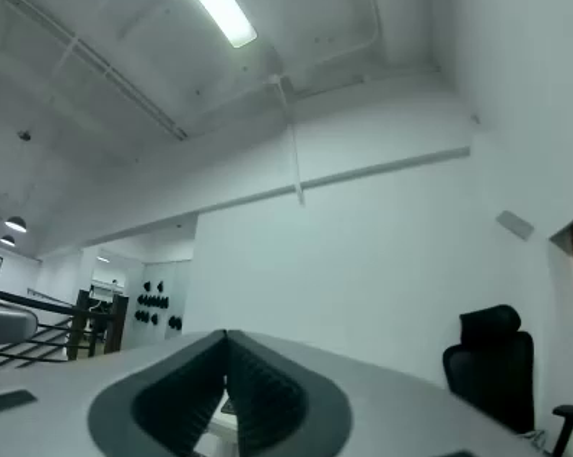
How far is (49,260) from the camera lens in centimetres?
406.6

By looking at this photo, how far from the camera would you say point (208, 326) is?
151.9 cm

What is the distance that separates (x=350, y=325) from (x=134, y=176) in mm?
3483

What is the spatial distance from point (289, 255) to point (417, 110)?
1.506 meters

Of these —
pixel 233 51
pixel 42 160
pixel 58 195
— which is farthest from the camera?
pixel 58 195

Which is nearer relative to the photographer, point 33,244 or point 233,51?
point 233,51

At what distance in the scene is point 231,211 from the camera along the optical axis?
188.2 centimetres

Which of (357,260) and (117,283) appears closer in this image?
(357,260)

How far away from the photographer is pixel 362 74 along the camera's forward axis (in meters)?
1.855

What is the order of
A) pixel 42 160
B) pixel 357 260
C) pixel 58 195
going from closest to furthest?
1. pixel 357 260
2. pixel 42 160
3. pixel 58 195

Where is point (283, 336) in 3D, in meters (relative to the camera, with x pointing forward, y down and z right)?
(1.325, 0.685, 0.003)

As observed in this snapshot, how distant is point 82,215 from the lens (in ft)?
10.726

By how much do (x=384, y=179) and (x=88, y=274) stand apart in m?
5.414

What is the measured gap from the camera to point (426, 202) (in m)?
1.353

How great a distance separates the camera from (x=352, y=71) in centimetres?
190.9

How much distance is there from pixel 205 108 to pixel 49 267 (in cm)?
651.9

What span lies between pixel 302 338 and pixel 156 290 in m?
4.224

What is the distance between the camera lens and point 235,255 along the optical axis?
169.0cm

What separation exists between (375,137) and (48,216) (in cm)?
767.3

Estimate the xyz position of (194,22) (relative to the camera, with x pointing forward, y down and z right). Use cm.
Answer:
(142.5, -193.9, -73.4)

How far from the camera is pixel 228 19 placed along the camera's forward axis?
1.102 meters

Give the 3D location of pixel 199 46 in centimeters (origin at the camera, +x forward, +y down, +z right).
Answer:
(166.0, -183.3, -76.0)
